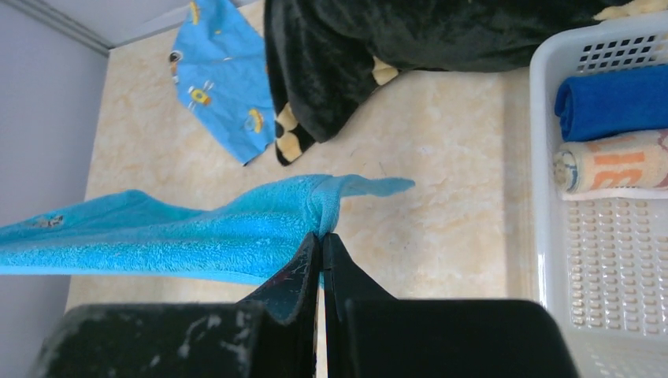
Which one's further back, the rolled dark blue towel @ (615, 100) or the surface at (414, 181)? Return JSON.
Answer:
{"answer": "surface at (414, 181)"}
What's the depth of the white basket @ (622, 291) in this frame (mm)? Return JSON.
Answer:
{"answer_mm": 367}
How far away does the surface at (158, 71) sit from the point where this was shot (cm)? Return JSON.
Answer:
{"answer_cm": 77.3}
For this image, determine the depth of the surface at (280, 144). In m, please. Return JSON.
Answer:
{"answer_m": 0.573}
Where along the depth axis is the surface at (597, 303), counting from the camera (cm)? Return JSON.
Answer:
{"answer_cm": 37.6}
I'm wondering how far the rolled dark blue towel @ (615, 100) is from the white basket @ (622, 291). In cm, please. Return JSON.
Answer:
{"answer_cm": 20.6}
